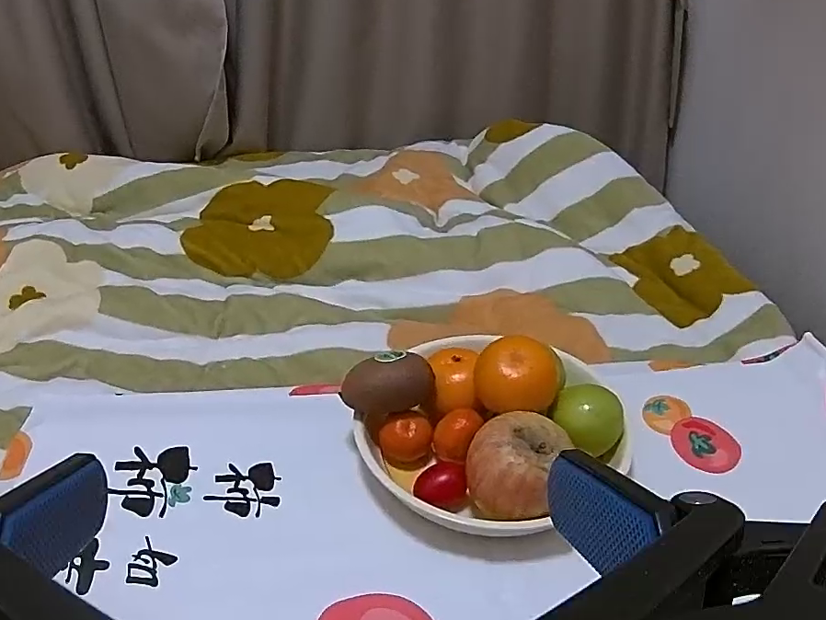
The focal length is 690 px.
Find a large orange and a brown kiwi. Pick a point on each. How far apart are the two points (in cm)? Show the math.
Large orange: at (518, 372), depth ≈ 44.8 cm
Brown kiwi: at (384, 384), depth ≈ 46.2 cm
Offset across the image ≈ 9.0 cm
Depth offset = 46.2 − 44.8 = 1.4 cm
Straight-line distance = √(offset across the image² + depth offset²) = √(9.0² + 1.4²) = 9.1 cm
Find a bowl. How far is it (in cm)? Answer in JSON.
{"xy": [390, 476], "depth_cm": 46.1}
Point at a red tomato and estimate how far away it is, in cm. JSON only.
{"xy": [696, 438], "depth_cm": 48.2}
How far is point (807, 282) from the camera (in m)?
1.04
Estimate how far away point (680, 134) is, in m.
1.44
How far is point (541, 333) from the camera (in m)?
0.89
